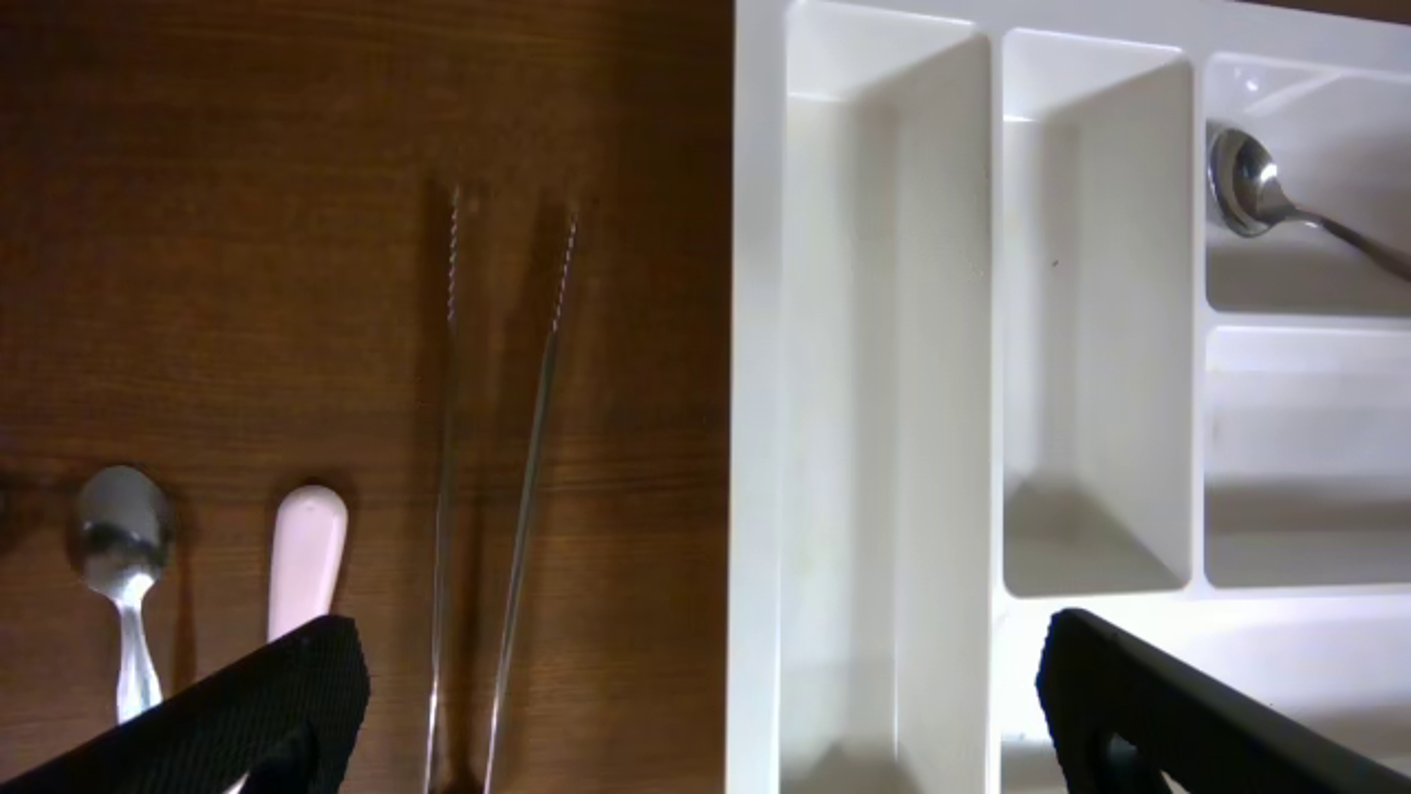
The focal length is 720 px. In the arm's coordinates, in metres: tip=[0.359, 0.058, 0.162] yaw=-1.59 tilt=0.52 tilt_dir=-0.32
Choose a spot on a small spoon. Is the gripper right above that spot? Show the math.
Small spoon: pixel (122, 541)
Spot straight below the gripper: (622, 509)
Offset right in the picture ≈ -0.162 m
Offset up in the picture ≈ -0.009 m
Picture right, in the arm's axes = (cos(yaw), sin(yaw)) = (cos(-1.59), sin(-1.59)) = (-0.019, -1.000)
Picture up, in the arm's axes = (-sin(yaw), cos(yaw)) = (1.000, -0.019)
Move = offset right × picture right + offset up × picture up = -0.162 × (-0.019, -1.000) + (-0.009) × (1.000, -0.019) = (-0.006, 0.162) m
New position = tip + move = (0.359, 0.058) + (-0.006, 0.162) = (0.353, 0.220) m
Length of the move = √((-0.006)² + 0.162²) = 0.162 m
Lined up (within 0.02 m)? 0.162 ≥ 0.02, so no
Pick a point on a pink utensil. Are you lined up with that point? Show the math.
Pink utensil: pixel (309, 550)
Spot straight below the gripper: (622, 509)
Offset right in the picture ≈ -0.105 m
Offset up in the picture ≈ -0.013 m
Picture right, in the arm's axes = (cos(yaw), sin(yaw)) = (cos(-1.59), sin(-1.59)) = (-0.019, -1.000)
Picture up, in the arm's axes = (-sin(yaw), cos(yaw)) = (1.000, -0.019)
Move = offset right × picture right + offset up × picture up = -0.105 × (-0.019, -1.000) + (-0.013) × (1.000, -0.019) = (-0.011, 0.105) m
New position = tip + move = (0.359, 0.058) + (-0.011, 0.105) = (0.348, 0.163) m
Length of the move = √((-0.011)² + 0.105²) = 0.106 m
Lined up (within 0.02 m)? 0.106 ≥ 0.02, so no
